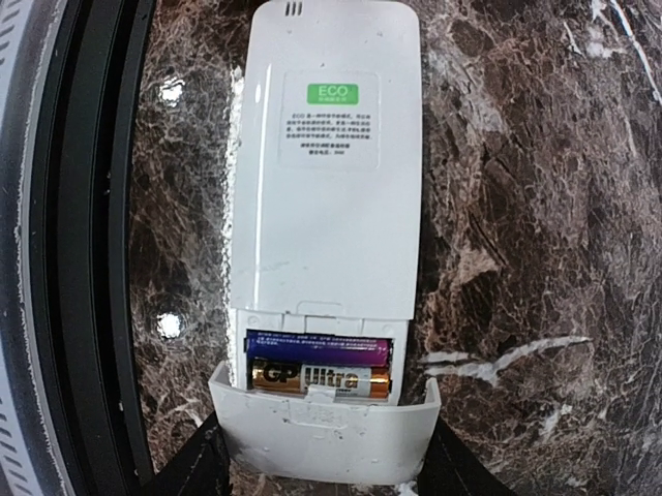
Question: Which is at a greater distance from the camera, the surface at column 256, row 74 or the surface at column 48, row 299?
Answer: the surface at column 48, row 299

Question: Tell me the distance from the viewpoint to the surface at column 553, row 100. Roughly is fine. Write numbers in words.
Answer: eleven centimetres

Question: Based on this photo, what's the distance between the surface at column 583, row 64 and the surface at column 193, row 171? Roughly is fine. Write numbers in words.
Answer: sixteen centimetres

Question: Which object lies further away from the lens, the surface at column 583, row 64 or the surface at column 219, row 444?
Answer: the surface at column 583, row 64

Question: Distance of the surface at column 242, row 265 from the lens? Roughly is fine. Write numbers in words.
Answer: ten centimetres

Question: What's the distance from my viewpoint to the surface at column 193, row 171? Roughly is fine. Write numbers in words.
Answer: twelve centimetres

